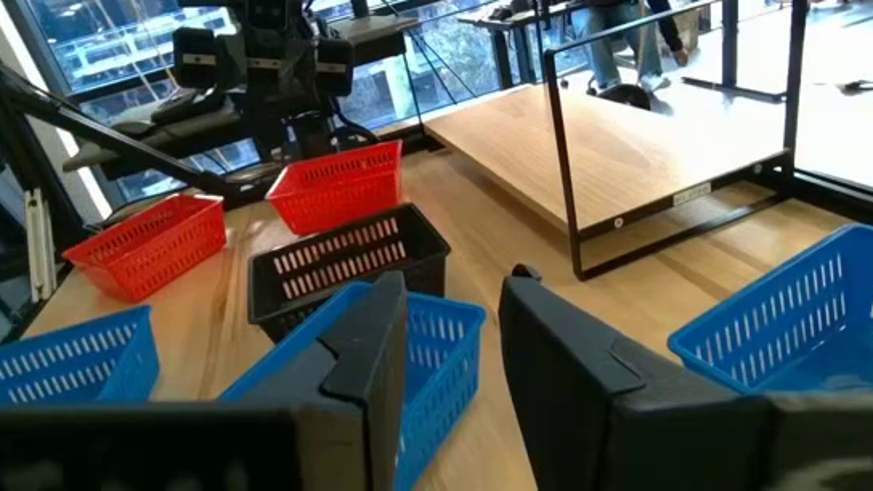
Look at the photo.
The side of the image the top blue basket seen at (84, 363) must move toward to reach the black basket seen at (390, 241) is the right.
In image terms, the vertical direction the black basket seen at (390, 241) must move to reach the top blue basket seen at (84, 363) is down.
